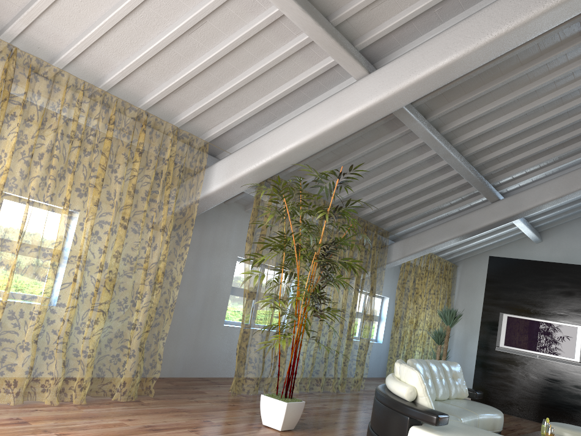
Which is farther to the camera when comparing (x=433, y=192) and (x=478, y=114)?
(x=433, y=192)

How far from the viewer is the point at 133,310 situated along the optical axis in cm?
933

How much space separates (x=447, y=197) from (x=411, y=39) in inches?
159

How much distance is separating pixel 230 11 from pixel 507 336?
7424mm

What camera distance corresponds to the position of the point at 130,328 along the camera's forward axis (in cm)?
918

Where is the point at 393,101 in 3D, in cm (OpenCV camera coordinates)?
(90, -102, 474)

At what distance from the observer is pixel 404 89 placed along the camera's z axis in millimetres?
4613

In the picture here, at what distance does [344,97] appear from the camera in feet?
16.1

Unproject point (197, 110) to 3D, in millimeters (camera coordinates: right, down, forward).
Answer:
(-889, -1027, 5169)

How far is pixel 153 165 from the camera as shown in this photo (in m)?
10.1

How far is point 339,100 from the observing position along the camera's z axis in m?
4.93

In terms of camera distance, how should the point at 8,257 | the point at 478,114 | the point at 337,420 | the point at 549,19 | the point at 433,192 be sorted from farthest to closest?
the point at 8,257
the point at 433,192
the point at 478,114
the point at 337,420
the point at 549,19

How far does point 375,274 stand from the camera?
614 inches

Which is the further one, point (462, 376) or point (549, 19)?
point (462, 376)

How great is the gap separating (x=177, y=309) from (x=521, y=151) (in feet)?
16.7

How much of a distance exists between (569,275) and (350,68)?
6268 mm

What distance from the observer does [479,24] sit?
169 inches

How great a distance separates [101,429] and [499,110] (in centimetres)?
533

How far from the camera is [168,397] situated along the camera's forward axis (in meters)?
5.36

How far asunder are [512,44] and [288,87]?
1969mm

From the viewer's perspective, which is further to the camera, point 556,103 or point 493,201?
point 493,201

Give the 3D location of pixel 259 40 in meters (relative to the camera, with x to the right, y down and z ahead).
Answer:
(-0.27, -1.50, 4.57)

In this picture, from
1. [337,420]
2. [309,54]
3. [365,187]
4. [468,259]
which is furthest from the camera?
[468,259]
